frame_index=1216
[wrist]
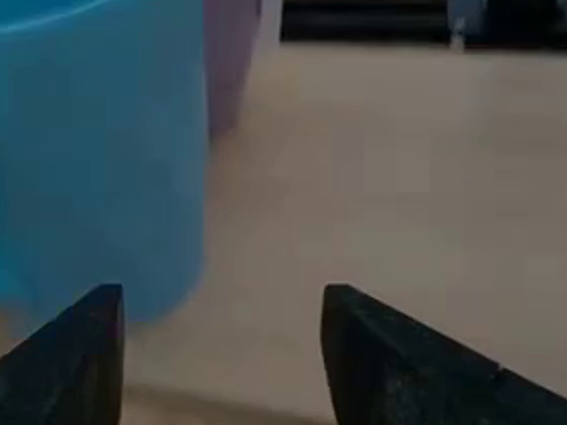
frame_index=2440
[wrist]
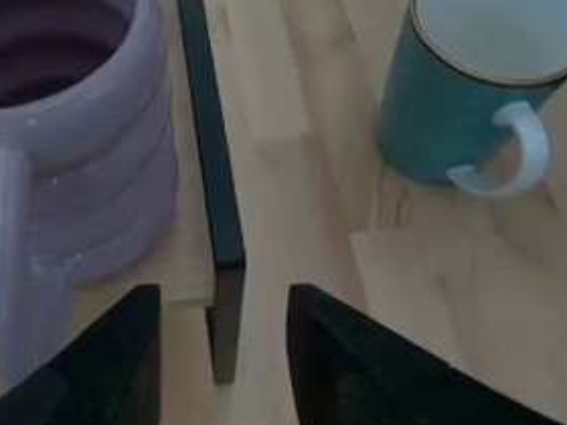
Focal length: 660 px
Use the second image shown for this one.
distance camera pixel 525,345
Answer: Close to 411 mm.
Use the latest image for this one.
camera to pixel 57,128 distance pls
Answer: 159 mm, roughly.
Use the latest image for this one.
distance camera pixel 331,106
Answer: Estimated at 477 mm.
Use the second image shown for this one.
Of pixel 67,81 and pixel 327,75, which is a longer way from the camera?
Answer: That's pixel 327,75.
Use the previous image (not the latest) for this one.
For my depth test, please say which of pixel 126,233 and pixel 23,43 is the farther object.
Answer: Pixel 126,233 is further.
